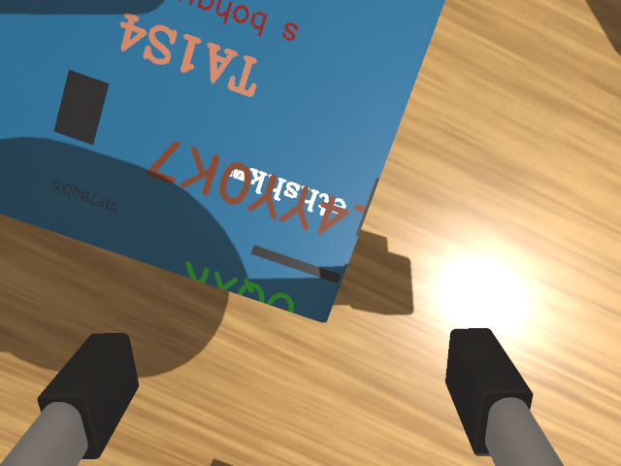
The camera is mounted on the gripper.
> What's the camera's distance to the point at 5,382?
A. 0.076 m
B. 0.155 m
B
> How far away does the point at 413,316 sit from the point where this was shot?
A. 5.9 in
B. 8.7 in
A
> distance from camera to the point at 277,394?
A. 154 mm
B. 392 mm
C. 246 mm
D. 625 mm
A
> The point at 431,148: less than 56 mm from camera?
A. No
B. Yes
A
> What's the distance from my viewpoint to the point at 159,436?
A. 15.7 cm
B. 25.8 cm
A
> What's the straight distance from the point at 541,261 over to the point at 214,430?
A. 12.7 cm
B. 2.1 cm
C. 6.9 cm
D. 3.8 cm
A
